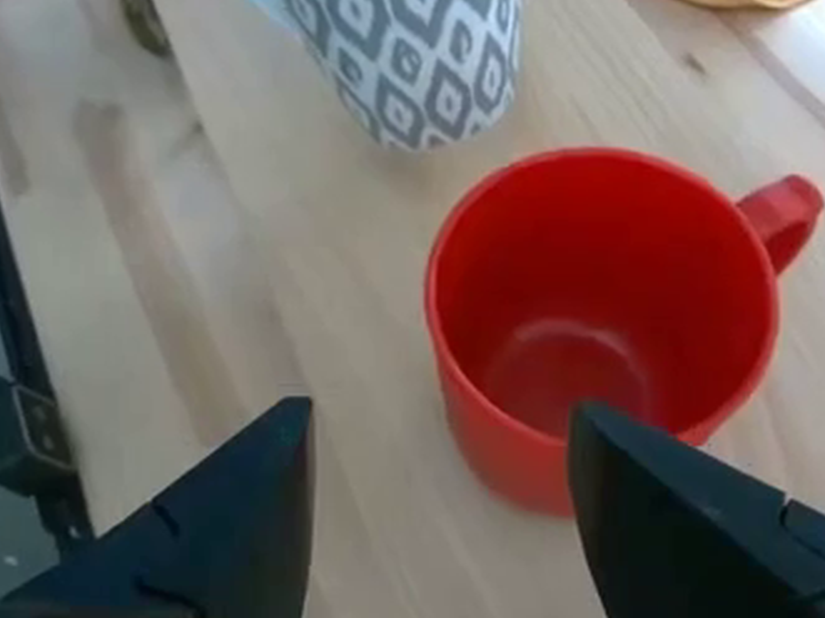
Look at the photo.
If the handle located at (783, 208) is tapped gently on its left side as the camera sees it, so it shifts a bit, are the red mug and the handle further apart or closer together afterwards? Format: JSON
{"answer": "further apart"}
Counting sideways only, which of the red mug or the handle sits farther from the left side of the frame? Format: JSON
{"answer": "the handle"}
